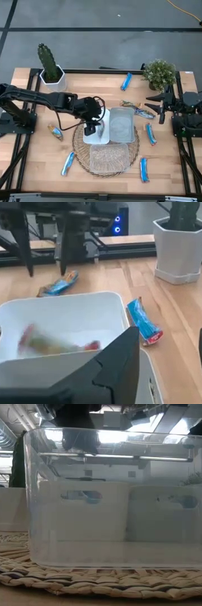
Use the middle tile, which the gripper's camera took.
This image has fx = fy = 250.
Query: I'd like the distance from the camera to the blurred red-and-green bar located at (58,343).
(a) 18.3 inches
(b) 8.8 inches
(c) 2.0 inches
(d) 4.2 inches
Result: a
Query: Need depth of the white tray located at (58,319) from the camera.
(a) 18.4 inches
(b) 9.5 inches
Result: a
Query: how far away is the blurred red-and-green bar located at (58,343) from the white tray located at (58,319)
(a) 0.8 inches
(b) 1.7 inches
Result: b
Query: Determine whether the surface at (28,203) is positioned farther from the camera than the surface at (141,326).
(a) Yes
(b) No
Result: b
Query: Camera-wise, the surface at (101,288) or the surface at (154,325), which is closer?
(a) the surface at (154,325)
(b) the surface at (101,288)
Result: a
